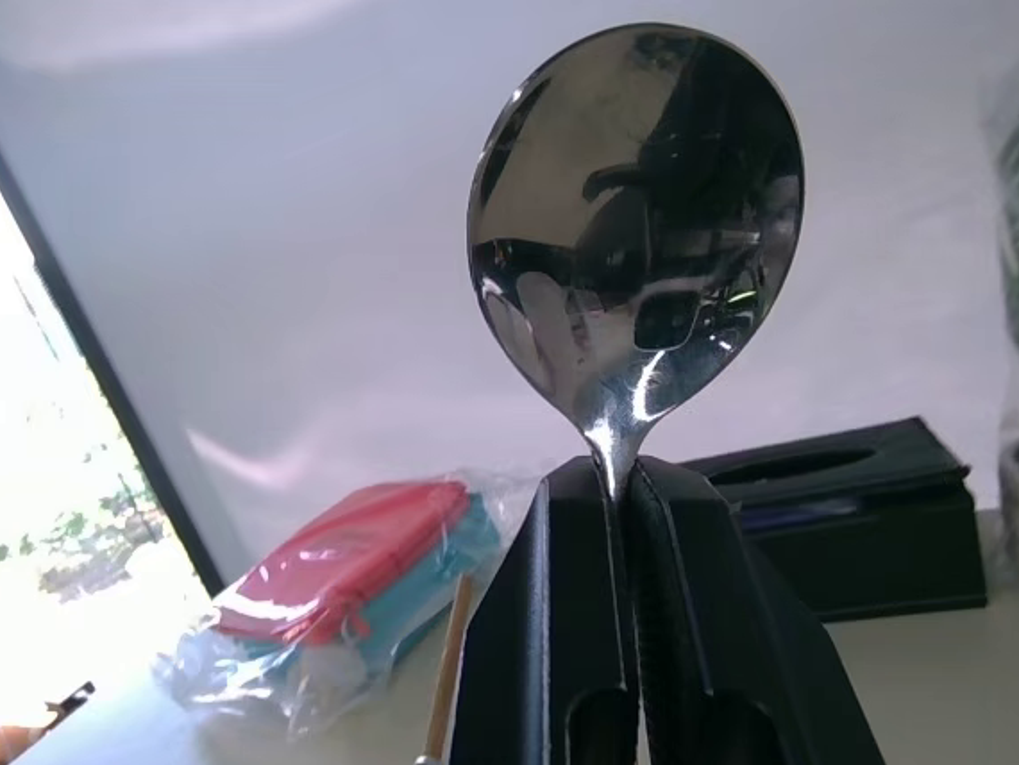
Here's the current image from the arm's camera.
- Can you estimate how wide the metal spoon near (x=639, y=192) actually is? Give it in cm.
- 4.8 cm
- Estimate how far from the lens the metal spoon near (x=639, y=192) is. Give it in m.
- 0.099 m
